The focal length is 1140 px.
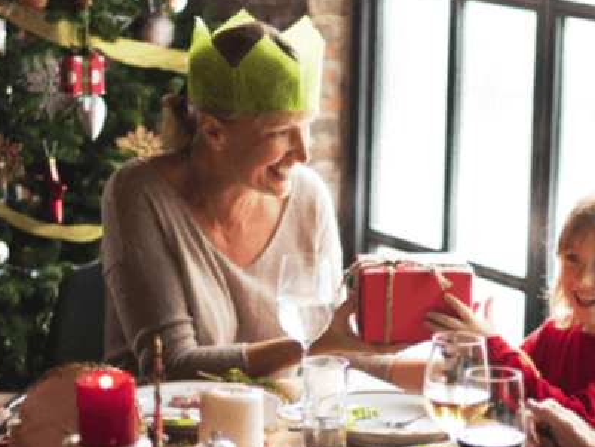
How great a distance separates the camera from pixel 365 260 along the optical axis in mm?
2107

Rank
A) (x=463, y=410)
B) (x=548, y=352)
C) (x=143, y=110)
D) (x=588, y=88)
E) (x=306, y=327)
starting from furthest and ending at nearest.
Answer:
1. (x=143, y=110)
2. (x=588, y=88)
3. (x=548, y=352)
4. (x=306, y=327)
5. (x=463, y=410)

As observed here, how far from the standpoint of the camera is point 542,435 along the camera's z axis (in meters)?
1.80

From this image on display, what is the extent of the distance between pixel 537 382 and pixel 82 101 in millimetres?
1910

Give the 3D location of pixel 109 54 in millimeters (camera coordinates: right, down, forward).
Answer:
(-611, -550, 3765)

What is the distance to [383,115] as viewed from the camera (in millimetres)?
4282

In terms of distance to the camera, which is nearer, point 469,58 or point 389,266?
point 389,266

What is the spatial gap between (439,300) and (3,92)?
6.72 feet

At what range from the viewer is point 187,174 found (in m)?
2.44

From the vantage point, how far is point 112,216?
2.39 metres

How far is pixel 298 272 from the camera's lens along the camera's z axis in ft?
6.10

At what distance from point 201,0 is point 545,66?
4.77 ft

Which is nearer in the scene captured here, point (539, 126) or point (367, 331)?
point (367, 331)

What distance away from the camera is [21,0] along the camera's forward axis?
353 cm

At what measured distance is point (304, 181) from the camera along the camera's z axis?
257 cm

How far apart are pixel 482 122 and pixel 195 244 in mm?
1661

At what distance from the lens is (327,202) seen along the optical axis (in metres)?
2.58

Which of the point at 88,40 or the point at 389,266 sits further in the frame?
the point at 88,40

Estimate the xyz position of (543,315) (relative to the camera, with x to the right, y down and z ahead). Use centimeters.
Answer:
(76, 28, 347)

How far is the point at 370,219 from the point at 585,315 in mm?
2212

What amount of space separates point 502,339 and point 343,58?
7.65 ft

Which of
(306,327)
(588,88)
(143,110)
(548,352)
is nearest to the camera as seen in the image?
(306,327)

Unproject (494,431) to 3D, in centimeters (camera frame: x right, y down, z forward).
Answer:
(25, 26, 144)
